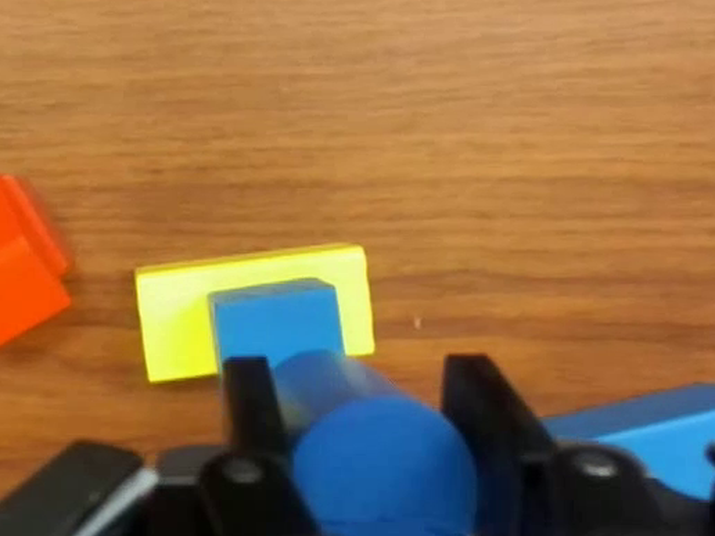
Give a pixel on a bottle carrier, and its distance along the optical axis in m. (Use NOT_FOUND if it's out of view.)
NOT_FOUND

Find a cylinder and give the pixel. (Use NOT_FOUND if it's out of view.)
(383,486)

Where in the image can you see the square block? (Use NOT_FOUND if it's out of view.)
(277,319)

